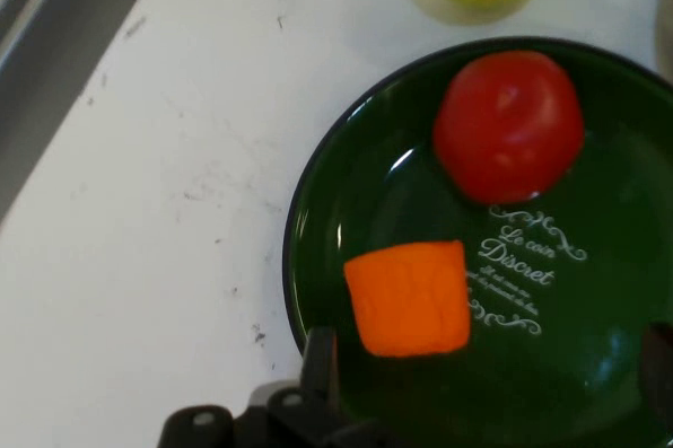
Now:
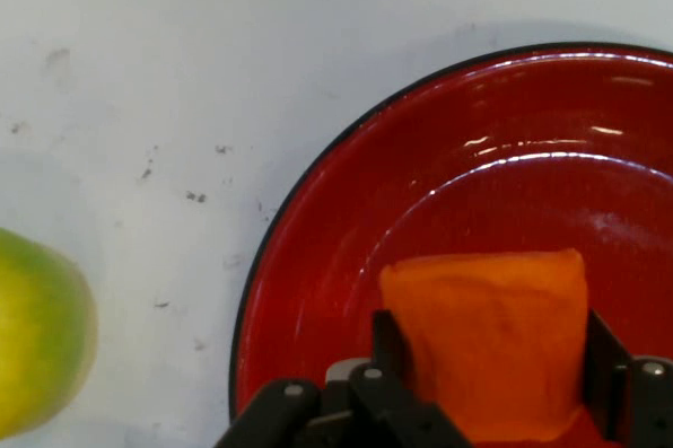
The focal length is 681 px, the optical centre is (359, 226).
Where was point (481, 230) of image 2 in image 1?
out of view
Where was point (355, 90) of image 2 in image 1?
out of view
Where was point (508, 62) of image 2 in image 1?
out of view
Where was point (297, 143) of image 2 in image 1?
out of view
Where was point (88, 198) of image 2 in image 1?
out of view
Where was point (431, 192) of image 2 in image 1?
out of view
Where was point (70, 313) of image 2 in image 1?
out of view
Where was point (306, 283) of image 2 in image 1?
out of view
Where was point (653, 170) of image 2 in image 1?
out of view
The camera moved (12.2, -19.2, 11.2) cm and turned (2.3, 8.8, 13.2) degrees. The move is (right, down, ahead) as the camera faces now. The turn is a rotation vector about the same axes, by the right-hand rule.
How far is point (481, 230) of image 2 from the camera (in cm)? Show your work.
In image 1: out of view, so can't triangulate
Depth ≈ 28.0 cm
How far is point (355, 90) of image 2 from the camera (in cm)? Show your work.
In image 1: out of view, so can't triangulate
Depth ≈ 30.5 cm
